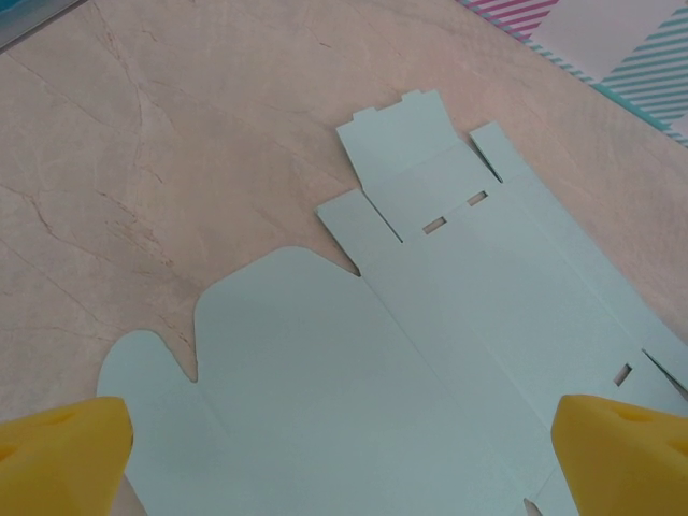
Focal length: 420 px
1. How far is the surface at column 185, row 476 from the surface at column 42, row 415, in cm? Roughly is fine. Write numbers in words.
eleven centimetres
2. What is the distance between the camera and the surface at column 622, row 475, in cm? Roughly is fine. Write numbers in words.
seven centimetres
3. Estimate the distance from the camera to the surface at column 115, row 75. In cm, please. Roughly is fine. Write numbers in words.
twenty-five centimetres
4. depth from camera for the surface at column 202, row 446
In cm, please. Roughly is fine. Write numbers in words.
eighteen centimetres
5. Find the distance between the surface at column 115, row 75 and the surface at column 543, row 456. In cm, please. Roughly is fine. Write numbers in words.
thirty-three centimetres
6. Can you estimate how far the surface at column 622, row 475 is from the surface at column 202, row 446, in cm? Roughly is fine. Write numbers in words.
sixteen centimetres
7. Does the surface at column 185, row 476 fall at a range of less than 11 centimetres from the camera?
no
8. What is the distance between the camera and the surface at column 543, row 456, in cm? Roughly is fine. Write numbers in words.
twenty-three centimetres
